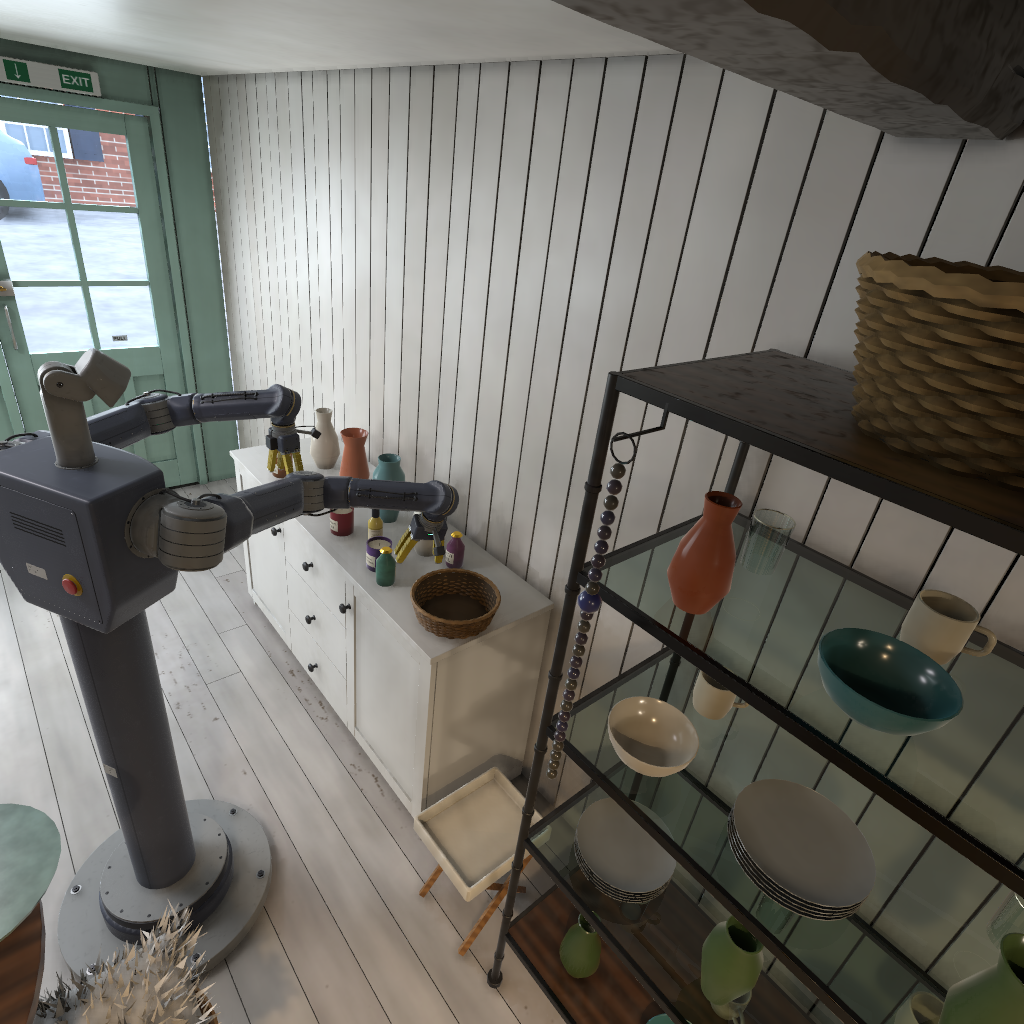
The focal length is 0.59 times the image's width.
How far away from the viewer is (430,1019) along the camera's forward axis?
160.9 centimetres

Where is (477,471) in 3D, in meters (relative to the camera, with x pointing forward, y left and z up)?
(2.068, 0.115, 0.135)

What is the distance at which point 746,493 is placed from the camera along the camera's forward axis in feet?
4.382

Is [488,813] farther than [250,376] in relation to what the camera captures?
No

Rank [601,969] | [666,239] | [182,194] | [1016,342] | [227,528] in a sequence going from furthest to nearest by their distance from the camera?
[182,194]
[601,969]
[666,239]
[227,528]
[1016,342]

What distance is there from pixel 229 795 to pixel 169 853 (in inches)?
18.12

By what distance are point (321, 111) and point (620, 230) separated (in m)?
1.529

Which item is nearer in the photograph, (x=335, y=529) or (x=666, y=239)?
(x=666, y=239)

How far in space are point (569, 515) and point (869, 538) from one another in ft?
2.616

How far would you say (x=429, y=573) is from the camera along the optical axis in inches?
72.45

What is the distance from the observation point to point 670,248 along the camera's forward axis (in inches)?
52.64

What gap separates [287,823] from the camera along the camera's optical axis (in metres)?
2.028

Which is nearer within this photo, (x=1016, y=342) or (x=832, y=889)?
(x=1016, y=342)

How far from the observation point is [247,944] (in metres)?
1.710

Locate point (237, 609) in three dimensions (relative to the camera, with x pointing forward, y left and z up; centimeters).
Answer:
(292.1, 129.7, -46.1)

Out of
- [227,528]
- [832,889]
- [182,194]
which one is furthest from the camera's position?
[182,194]

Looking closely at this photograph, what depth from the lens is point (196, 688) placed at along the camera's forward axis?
2.476 m

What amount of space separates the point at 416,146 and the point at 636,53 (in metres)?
0.861

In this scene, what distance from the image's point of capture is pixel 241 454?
8.413 feet

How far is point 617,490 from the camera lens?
32.59 inches

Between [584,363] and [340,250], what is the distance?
4.417 ft

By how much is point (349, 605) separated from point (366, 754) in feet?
2.193

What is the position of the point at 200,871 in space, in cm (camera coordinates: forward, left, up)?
(173.1, 87.2, -100.6)
